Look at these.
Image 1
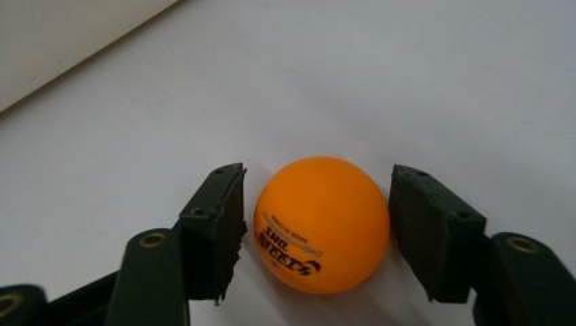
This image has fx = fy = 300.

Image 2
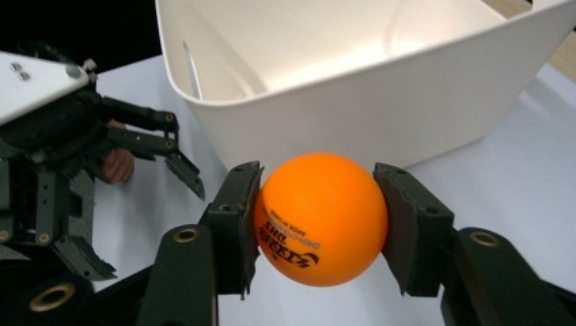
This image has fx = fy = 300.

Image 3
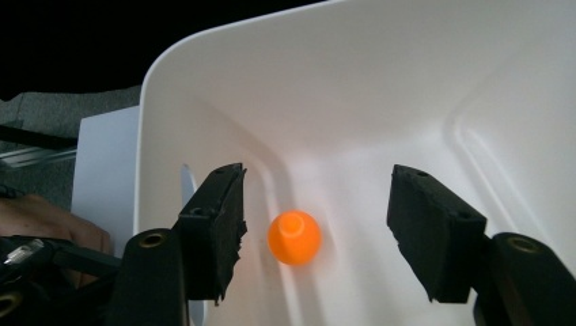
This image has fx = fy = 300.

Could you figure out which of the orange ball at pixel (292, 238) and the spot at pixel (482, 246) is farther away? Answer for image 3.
The orange ball at pixel (292, 238), it's more distant.

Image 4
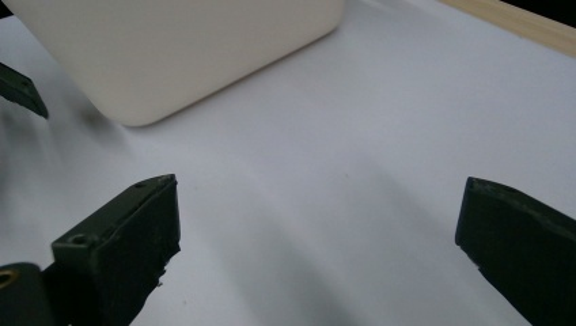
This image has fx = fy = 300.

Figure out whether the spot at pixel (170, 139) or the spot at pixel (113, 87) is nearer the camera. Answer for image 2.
That's the spot at pixel (170, 139).

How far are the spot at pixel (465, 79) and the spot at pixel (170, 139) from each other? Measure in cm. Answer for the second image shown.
Just about 20.2 cm.

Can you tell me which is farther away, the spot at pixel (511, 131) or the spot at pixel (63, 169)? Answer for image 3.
My answer is the spot at pixel (63, 169).

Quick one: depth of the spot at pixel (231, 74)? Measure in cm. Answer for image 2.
It's roughly 32.2 cm from the lens.

